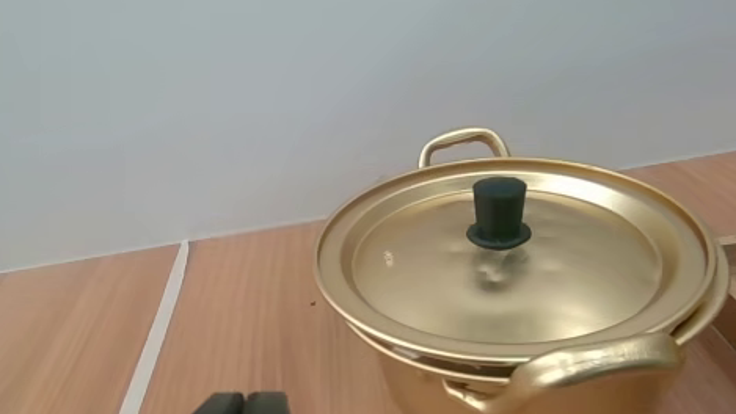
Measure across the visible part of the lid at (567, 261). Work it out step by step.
Actual span ≈ 16.4 cm
Opposite edges: (317, 261), (716, 261)
Span in the image = 716 − 317 = 399 px
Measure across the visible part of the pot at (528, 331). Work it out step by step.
Actual span ≈ 15.8 cm
Opposite edges: (391, 389), (657, 192)
Span in the image = √((657 − 391)² + (389 − 192)²) = 331 px
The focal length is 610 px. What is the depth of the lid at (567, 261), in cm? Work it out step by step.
Distance = focal length × actual span / span in the image = 610 × 16.4 / 399 = 25.1 cm
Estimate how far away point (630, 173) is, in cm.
46.0
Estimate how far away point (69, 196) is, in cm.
48.1
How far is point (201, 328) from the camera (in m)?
0.397
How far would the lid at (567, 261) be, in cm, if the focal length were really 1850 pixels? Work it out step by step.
Distance = focal length × actual span / span in the image = 1850 × 16.4 / 399 = 76.0 cm
